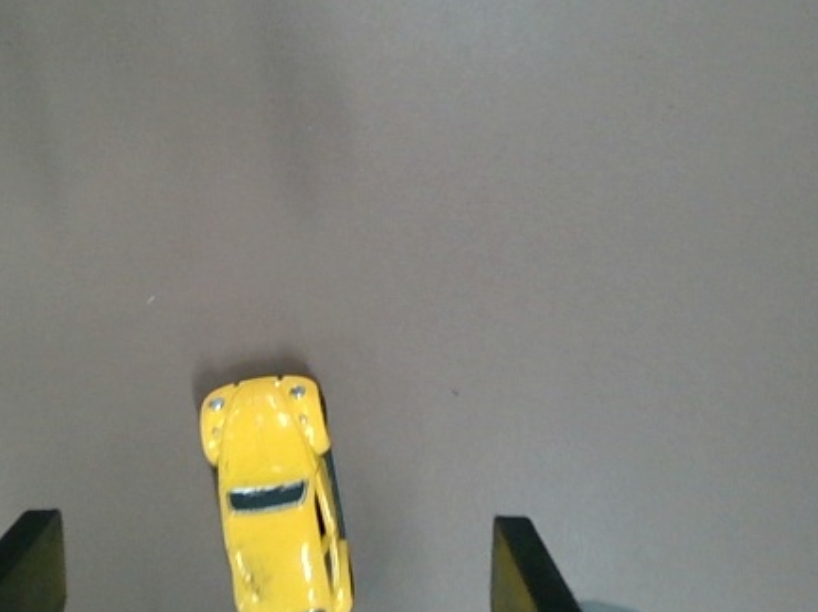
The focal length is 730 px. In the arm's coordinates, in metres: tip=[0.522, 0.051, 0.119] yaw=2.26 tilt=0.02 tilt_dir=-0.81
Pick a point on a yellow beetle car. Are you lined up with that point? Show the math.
Yellow beetle car: at (266, 445)
Spot straight below the gripper: (307, 389)
Gap right in the image ≈ -0.015 m
Gap up in the image ≈ -0.018 m
Image right, in the arm's axes = (cos(yaw), sin(yaw)) = (cos(2.26), sin(2.26)) = (-0.636, 0.772)
Image up, in the arm's axes = (-sin(yaw), cos(yaw)) = (-0.772, -0.636)
Move = gap right × image right + gap up × image up = -0.015 × (-0.636, 0.772) + (-0.018) × (-0.772, -0.636) = (0.023, 0.000) m
New position = tip + move = (0.522, 0.051) + (0.023, 0.000) = (0.545, 0.051) m
Distance to move = √(0.023² + 0.000²) = 0.023 m
Lined up (within 0.02 m)? 0.023 ≥ 0.02, so no
